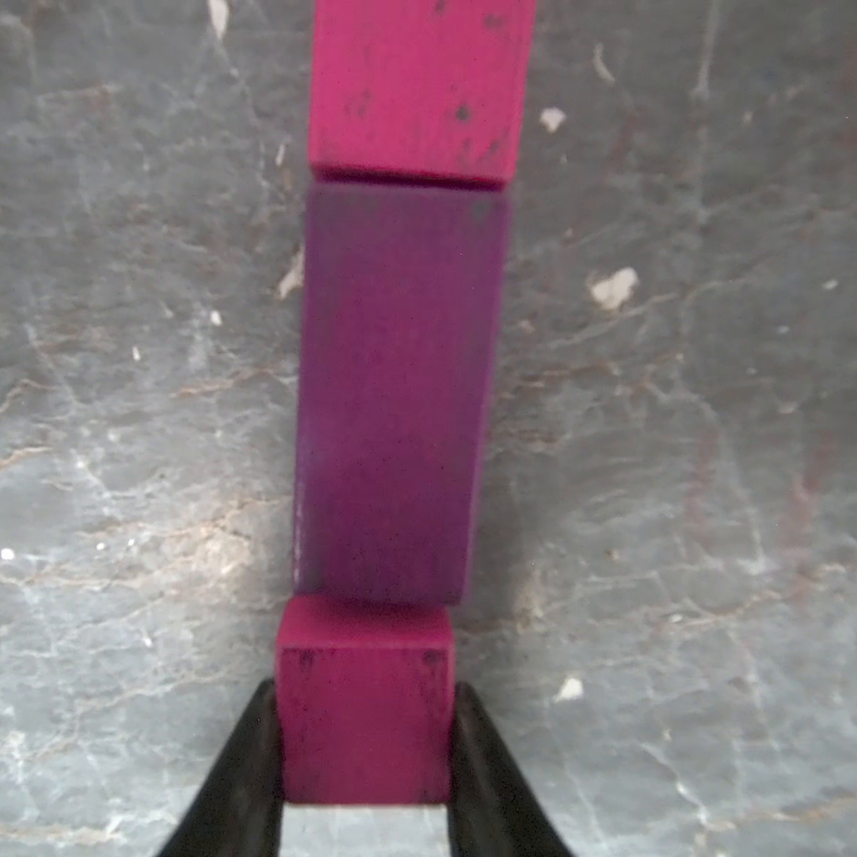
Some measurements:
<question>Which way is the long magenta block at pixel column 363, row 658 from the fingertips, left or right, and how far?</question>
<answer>0.2 centimeters left</answer>
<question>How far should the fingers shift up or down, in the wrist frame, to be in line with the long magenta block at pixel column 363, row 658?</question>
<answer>2.1 centimeters up</answer>
